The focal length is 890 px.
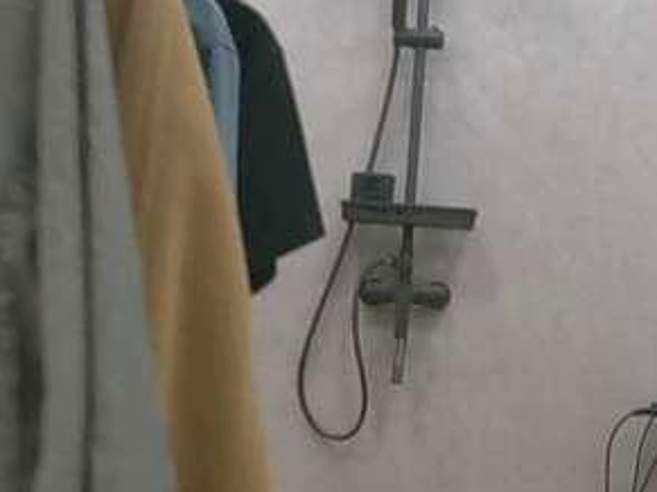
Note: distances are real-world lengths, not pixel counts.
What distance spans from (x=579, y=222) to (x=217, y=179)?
1.480 m

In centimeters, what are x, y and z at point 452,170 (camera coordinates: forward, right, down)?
(192.5, 26.8, -15.9)

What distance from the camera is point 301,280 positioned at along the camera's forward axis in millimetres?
1954

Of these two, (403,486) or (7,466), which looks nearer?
(7,466)

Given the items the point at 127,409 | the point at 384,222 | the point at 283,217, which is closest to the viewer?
the point at 127,409

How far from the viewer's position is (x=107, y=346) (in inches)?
17.08

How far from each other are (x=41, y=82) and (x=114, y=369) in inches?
5.46

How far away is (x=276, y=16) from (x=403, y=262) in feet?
1.899

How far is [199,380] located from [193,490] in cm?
6.3

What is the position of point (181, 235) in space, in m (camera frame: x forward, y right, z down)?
(0.515, -0.080, -0.004)

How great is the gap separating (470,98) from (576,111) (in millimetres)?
227

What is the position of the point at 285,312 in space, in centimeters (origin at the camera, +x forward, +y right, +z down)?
(195.7, -9.0, 14.7)

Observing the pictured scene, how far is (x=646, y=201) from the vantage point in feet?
6.150

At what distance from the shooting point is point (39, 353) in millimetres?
482

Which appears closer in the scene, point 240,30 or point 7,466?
point 7,466

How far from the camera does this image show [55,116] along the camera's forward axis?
0.445 metres

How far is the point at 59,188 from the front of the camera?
44.0 centimetres

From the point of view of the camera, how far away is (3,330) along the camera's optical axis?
18.95 inches

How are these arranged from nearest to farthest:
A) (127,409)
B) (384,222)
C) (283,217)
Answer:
(127,409)
(283,217)
(384,222)

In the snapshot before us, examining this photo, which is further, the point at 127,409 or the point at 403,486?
the point at 403,486

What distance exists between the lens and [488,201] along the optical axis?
1914mm

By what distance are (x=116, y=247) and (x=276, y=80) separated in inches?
13.49

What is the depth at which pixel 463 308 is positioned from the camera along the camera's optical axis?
1.914 metres
